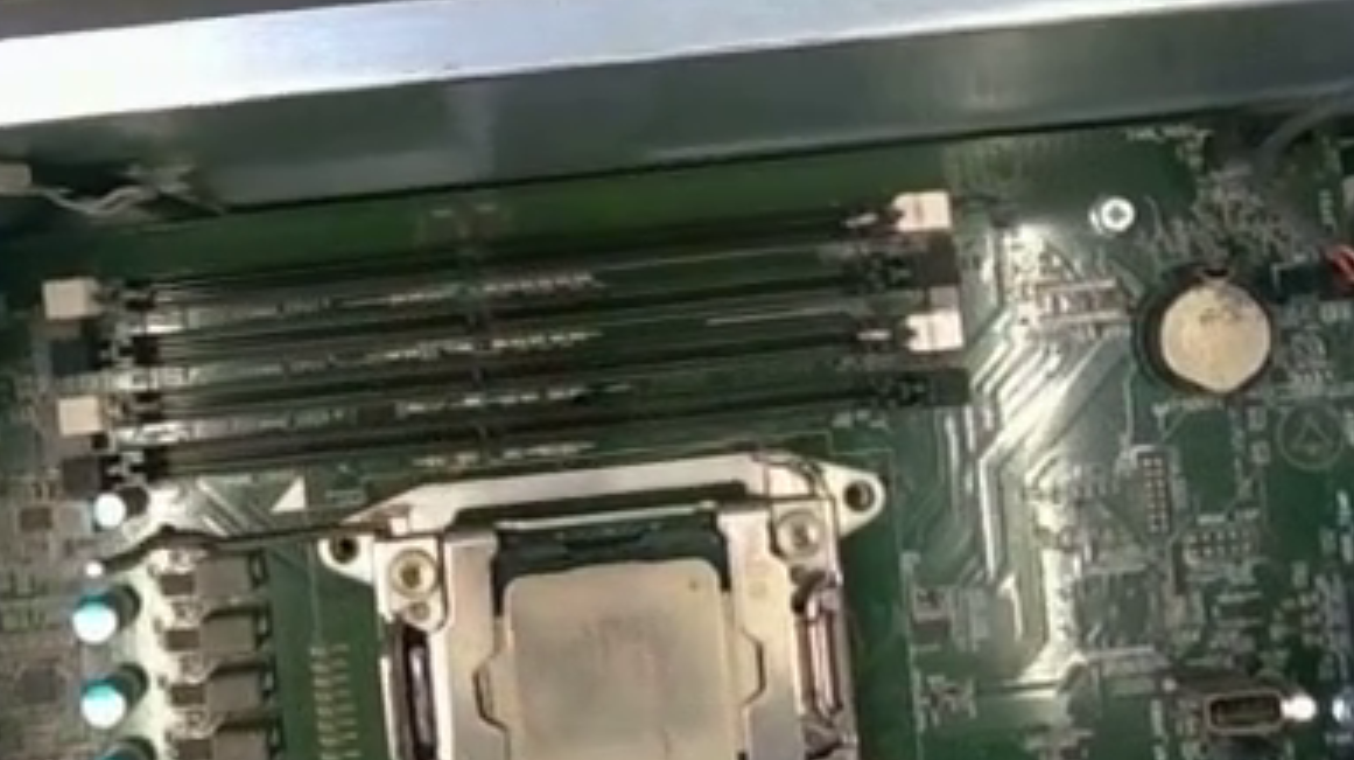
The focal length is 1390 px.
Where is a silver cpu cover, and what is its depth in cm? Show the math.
Position in the image: (635, 618)
Endpoints: (385, 698), (849, 655)
Size in the image = √((849 - 385)² + (698 - 655)²) = 466 px
True size ≈ 8.3 cm
Distance = focal length × true size / size in the image = 1390 × 8.3 / 466 = 24.8 cm
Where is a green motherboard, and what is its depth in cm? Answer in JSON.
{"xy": [106, 523], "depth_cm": 24.6}
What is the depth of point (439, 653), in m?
0.245
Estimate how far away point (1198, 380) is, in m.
0.247
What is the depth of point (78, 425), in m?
0.235
